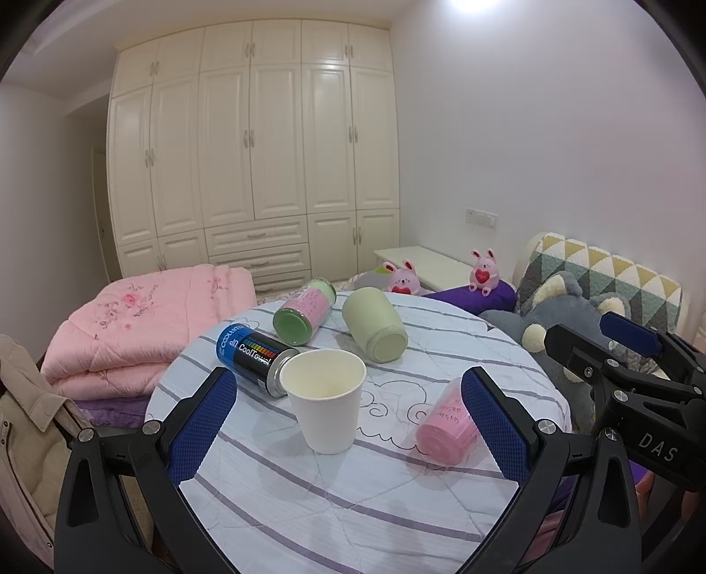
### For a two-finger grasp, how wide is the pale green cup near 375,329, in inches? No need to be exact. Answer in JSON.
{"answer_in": 3}

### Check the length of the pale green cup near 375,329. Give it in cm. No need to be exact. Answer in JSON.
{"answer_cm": 12}

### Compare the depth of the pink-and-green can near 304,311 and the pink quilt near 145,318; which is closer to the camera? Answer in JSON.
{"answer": "pink-and-green can"}

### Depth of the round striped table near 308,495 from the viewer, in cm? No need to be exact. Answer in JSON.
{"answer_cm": 18}

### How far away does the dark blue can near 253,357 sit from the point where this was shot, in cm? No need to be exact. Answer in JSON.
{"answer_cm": 30}

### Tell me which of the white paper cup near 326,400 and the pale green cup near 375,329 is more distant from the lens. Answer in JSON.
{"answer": "pale green cup"}

